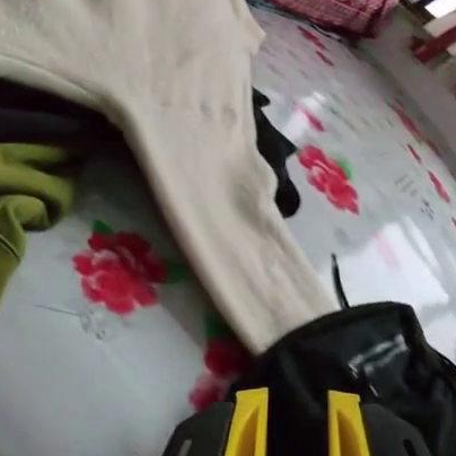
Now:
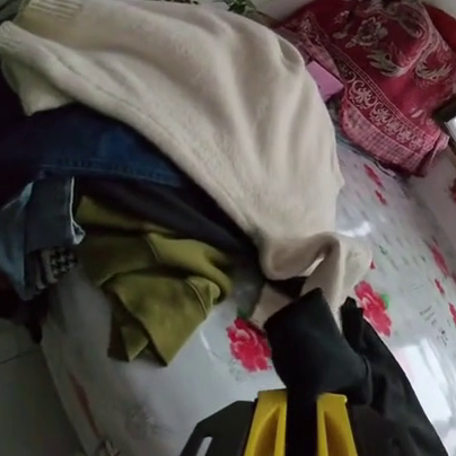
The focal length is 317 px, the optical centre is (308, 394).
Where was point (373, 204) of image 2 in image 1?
[314, 65]
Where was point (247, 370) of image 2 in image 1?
[118, 315]
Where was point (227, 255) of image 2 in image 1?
[62, 147]
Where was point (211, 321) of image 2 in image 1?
[45, 256]
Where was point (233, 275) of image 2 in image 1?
[78, 174]
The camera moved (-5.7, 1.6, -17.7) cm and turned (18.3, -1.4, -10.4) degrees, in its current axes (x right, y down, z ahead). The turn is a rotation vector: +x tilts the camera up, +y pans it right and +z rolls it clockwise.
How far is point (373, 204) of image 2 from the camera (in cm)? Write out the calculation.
In image 1: (314, 65)
Lens distortion: too large to triangulate
Estimated depth ≈ 108.5 cm
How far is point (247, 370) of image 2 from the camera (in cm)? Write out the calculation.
In image 1: (118, 315)
Lens distortion: too large to triangulate
Estimated depth ≈ 41.2 cm
